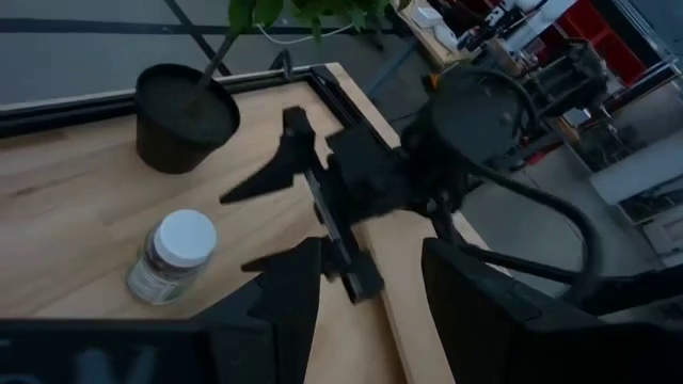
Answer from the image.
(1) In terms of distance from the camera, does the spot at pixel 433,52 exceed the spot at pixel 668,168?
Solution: No.
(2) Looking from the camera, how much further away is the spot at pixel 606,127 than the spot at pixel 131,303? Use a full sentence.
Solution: The depth of the spot at pixel 606,127 exceeds that of the spot at pixel 131,303 by 4.12 meters.
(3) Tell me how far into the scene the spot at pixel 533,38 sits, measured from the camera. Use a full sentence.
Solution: The scene depth at the spot at pixel 533,38 is 2.24 meters.
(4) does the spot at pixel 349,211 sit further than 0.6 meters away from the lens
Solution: No.
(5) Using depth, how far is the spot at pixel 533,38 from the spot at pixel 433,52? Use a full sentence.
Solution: Between the spot at pixel 533,38 and the spot at pixel 433,52, the distance is 0.79 meters.
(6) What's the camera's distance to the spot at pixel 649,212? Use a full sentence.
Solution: The spot at pixel 649,212 is at a depth of 4.72 meters.
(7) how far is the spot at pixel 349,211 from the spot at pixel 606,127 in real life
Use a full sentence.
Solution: Measured in 3D, the distance from the spot at pixel 606,127 to the spot at pixel 349,211 is 5.49 meters.
